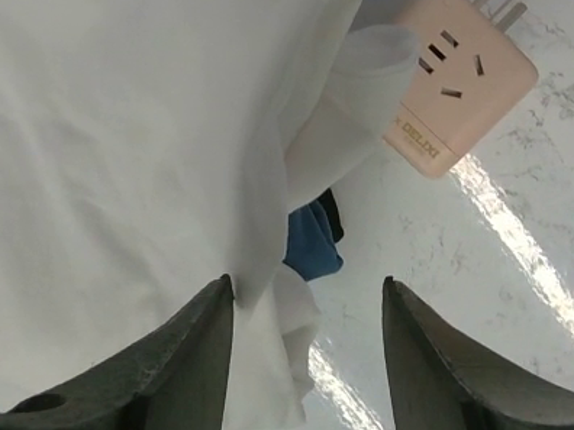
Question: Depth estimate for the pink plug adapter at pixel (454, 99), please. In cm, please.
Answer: 20.9 cm.

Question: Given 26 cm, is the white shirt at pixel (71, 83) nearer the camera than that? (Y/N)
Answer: Y.

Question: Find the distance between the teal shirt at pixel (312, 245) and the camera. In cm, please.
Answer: 22.0 cm.

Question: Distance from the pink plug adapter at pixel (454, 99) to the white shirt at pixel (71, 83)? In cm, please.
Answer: 13.5 cm.

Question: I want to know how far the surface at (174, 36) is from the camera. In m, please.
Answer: 0.173 m.

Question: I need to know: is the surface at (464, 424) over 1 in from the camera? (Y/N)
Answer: Y.

